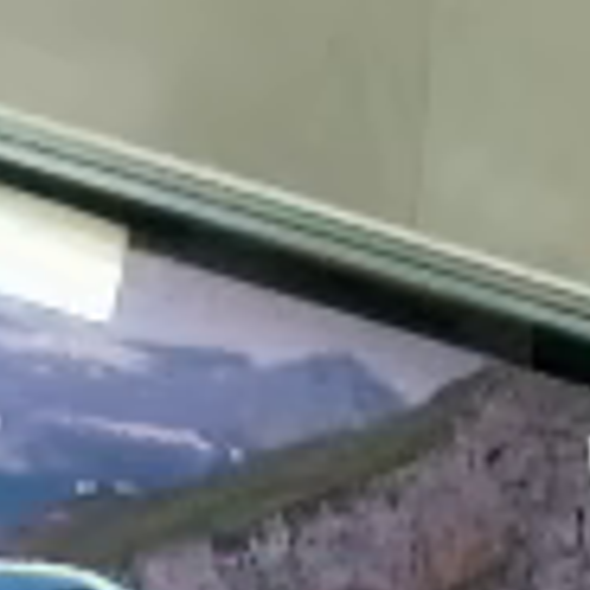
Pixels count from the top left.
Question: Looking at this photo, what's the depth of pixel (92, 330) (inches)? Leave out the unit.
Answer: 35.6

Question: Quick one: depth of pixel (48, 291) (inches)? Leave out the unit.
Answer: 36.0

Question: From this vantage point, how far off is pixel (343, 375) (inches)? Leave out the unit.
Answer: 37.1

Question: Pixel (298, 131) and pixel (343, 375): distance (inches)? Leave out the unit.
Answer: 6.4

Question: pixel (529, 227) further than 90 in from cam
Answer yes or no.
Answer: No.

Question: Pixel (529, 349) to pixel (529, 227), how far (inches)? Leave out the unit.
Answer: 3.1

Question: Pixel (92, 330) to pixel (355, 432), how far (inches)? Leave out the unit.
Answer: 6.5

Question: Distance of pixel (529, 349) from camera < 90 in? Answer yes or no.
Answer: Yes.

